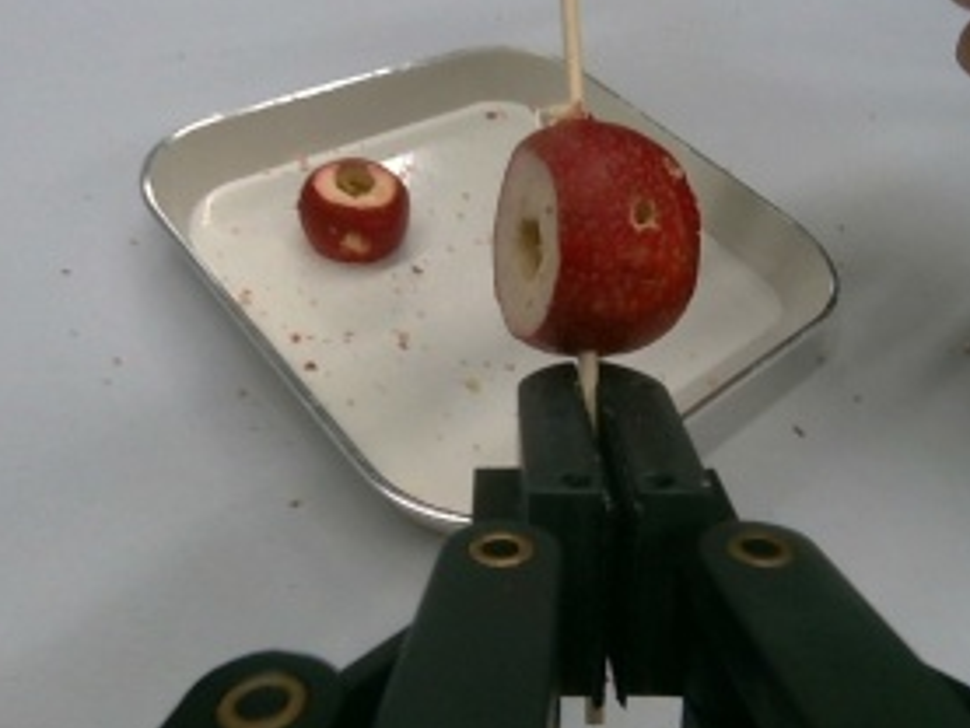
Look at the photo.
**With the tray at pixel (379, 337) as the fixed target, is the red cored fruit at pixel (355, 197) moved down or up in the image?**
down

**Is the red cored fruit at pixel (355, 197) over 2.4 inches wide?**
nope

